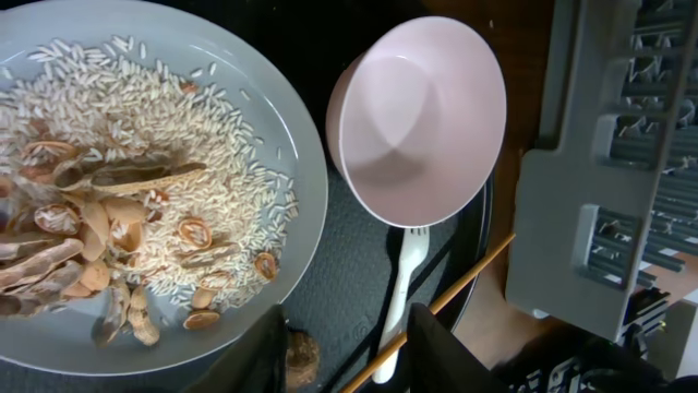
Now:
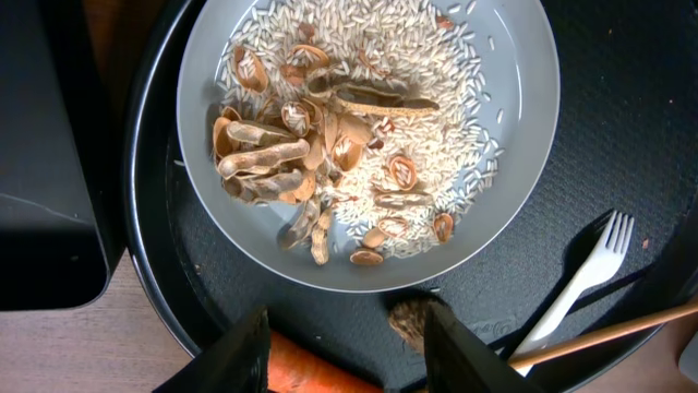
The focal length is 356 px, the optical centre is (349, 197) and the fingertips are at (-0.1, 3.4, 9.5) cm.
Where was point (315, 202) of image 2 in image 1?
[117, 286]
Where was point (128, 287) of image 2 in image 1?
out of view
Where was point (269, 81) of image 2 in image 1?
[15, 185]
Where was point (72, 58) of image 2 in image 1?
out of view
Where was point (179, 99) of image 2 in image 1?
out of view
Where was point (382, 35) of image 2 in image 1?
[127, 113]
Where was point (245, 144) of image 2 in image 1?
[3, 261]
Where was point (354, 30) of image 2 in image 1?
[95, 115]
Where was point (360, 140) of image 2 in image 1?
[133, 219]
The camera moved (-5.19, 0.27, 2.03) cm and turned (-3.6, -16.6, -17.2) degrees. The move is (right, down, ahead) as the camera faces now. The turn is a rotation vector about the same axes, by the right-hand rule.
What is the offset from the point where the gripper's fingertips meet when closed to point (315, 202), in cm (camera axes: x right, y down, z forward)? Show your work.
In image 1: (117, 286)
Lens distortion: small
Corrected for the turn = (117, 286) rotated by (3.6, 16.6, 17.2) degrees = (234, 205)
Disparity in x = 234 - 315 = -81 px
Pixels from centre = 234 - 349 = -115 px
Depth = (focal length · move right - pixels from centre · move ahead) / disparity = (356 · (-5.19) - (-115) · 2.03) / (-81) = (-1847.64 - (-233.45)) / (-81) = -1614.19 / (-81) = 19.9 cm
Right of the camera = (x - centre x) · depth / focal length = (315 - 349) · 19.9 / 356 = -1.9 cm
Down from the camera = (y - centre y) · depth / focal length = (202 - 197) · 19.9 / 356 = 0.3 cm
Offset = (right, down, depth) - fingertips = (-1.9, 0.3, 19.9) - (-0.1, 3.4, 9.5) = (-1.8, -3.1, 10.4) cm
Would the fingertips close on that exact spot? no
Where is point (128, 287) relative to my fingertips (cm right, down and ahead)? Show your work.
In image 1: out of view, so can't triangulate
Depth by eye ≈ 21.9 cm
Right of the camera ≈ -13.8 cm
Down from the camera ≈ 5.6 cm
Offset = (right, down, depth) - fingertips = (-13.8, 5.6, 21.9) - (-0.1, 3.4, 9.5) = (-13.7, 2.2, 12.4) cm
Would the fingertips close on that exact spot? no
